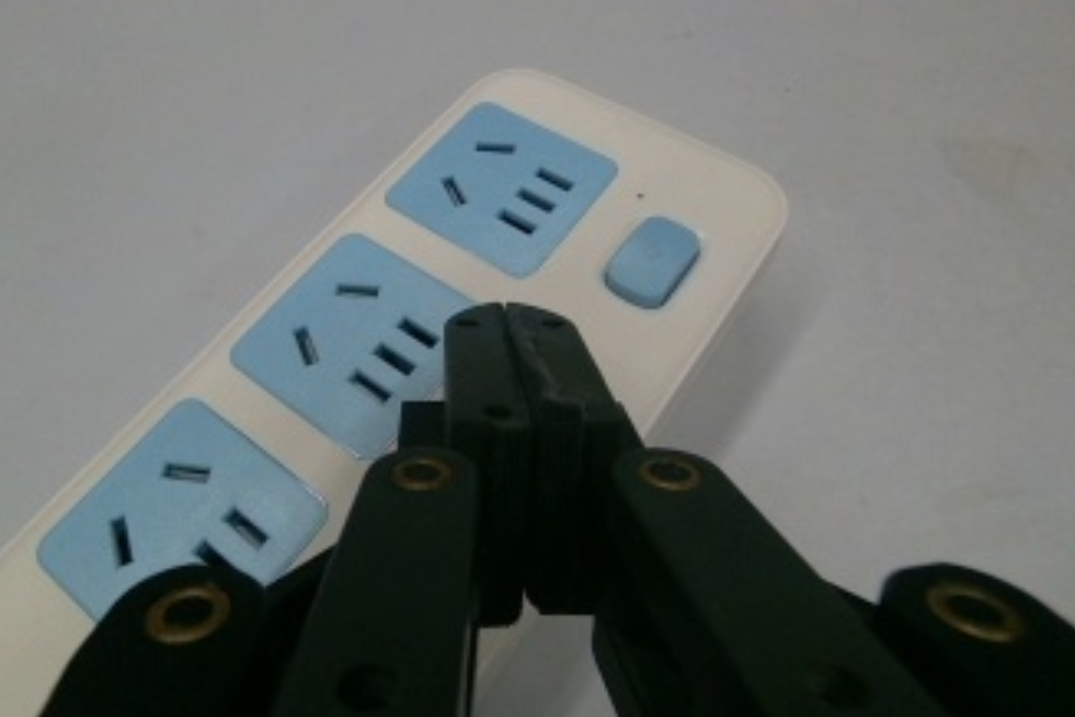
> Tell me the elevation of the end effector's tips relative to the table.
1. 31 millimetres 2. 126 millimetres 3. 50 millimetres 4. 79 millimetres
1.
